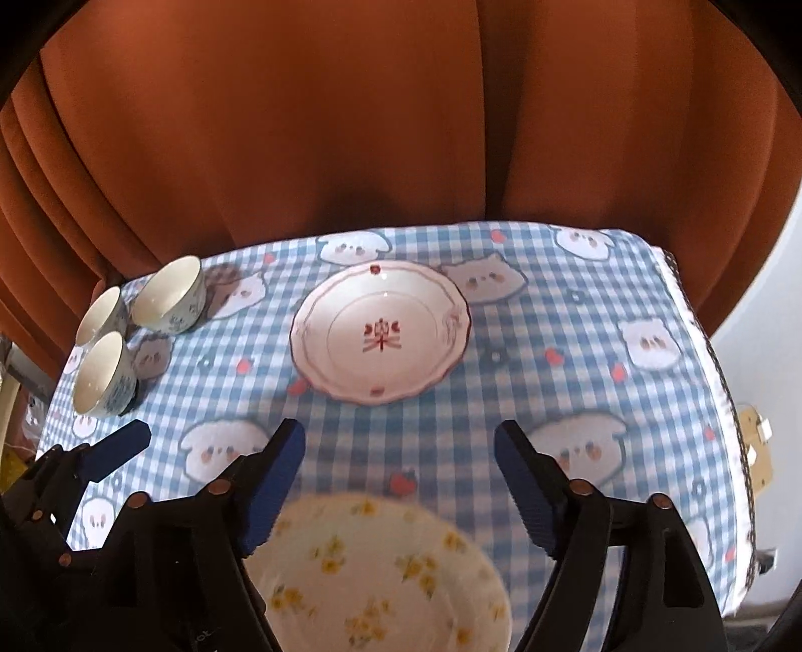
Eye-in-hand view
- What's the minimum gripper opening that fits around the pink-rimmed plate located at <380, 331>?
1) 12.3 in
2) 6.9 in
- 2)
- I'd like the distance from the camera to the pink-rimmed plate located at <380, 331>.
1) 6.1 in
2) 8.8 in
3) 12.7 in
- 3)
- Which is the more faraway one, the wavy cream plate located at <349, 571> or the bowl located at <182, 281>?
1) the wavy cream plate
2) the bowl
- 2)
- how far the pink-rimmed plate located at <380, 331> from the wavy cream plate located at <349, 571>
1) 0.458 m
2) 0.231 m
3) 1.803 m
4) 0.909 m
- 2)
